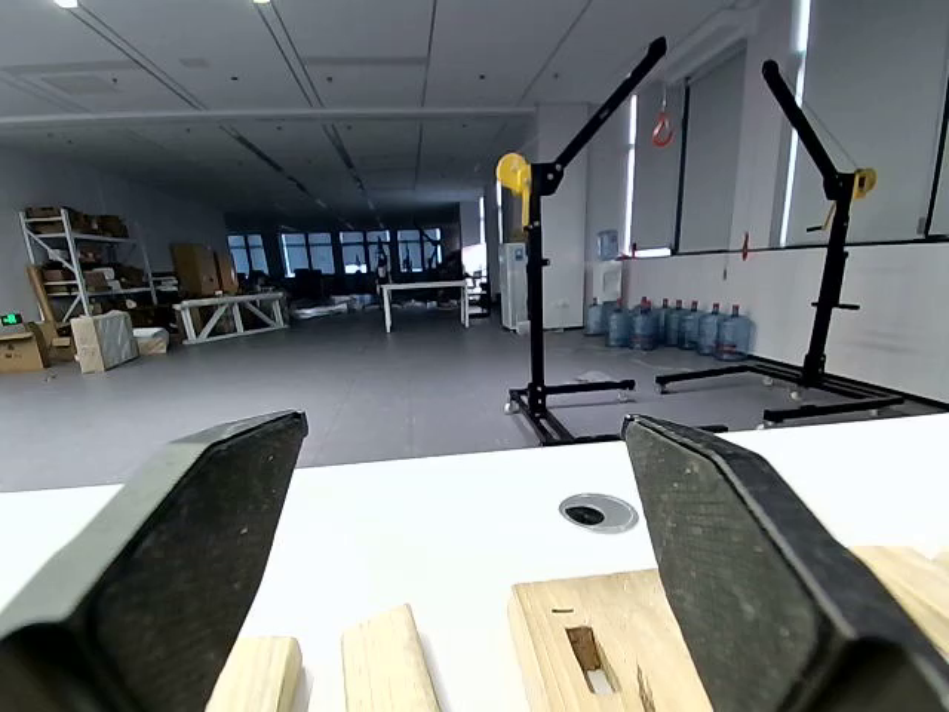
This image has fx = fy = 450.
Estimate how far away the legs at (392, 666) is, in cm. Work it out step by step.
Physical size ≈ 3.5 cm
Edges: (345, 680), (424, 657)
Apparent size = √((424 − 345)² + (680 − 657)²) = 82 px
Distance from the camera = focal length × physical size / apparent size = 450 × 3.5 / 82 = 19.2 cm
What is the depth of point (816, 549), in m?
0.050
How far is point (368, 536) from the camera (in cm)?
33.7
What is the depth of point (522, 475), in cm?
41.9
